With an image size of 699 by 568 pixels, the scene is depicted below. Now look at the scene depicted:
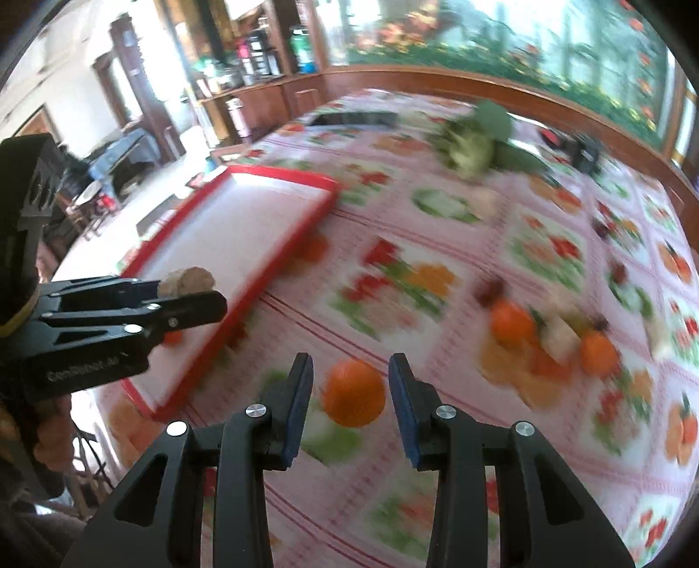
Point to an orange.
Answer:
(354, 393)

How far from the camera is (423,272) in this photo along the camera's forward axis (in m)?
0.227

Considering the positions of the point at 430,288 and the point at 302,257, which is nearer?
the point at 430,288

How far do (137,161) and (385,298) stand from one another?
440.9cm

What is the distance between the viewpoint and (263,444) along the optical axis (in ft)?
0.218

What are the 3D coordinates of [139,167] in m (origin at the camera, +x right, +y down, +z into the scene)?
(-3.091, -1.839, 2.774)

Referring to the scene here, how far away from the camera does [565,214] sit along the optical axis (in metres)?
0.240

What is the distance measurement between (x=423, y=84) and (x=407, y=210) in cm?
110.7

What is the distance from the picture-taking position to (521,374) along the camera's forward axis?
162 millimetres

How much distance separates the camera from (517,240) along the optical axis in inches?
9.00

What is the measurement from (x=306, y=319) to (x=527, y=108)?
4.045 ft

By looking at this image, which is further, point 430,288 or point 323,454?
point 430,288

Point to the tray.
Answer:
[244,218]

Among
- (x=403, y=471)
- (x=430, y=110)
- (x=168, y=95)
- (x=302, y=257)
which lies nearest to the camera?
(x=403, y=471)

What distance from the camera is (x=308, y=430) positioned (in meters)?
0.168

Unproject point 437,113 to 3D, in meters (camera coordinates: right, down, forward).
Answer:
(0.181, -0.355, 0.428)

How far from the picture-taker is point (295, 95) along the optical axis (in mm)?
1188

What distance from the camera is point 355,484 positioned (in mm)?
141

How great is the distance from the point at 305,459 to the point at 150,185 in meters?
3.729
